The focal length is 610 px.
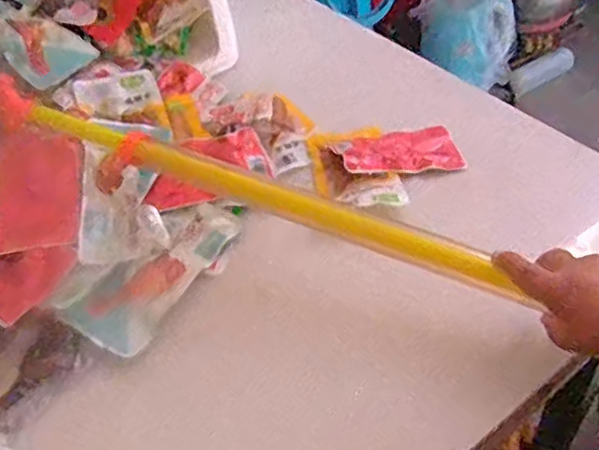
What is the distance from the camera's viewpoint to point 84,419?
475 millimetres

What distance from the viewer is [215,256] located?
0.564 meters

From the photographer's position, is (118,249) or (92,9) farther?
(92,9)

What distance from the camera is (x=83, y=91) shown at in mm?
652

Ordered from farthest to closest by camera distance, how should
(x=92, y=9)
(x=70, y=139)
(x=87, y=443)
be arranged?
(x=92, y=9) > (x=70, y=139) > (x=87, y=443)

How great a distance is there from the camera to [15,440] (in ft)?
1.515

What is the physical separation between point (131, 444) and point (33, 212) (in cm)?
23.1

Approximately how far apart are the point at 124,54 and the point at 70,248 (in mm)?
278

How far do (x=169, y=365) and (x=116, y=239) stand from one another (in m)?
0.124

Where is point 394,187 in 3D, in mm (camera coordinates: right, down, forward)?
(96, -37, 598)

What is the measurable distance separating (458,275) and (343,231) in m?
0.098

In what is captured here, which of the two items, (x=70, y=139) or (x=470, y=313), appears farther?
(x=70, y=139)

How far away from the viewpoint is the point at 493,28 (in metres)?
1.233

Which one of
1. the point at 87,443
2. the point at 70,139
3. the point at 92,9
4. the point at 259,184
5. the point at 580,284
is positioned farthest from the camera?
the point at 92,9

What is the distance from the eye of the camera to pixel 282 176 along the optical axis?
24.95 inches

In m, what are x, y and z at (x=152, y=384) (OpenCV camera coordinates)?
(-0.112, 0.125, 0.492)

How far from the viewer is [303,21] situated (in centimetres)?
85.5

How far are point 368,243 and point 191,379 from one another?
0.176 meters

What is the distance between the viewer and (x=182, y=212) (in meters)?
0.584

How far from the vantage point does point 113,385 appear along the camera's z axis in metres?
0.492

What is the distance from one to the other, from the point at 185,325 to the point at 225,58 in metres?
0.384

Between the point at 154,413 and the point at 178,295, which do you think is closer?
the point at 154,413

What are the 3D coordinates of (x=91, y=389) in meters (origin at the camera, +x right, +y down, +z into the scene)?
(-0.157, 0.127, 0.490)
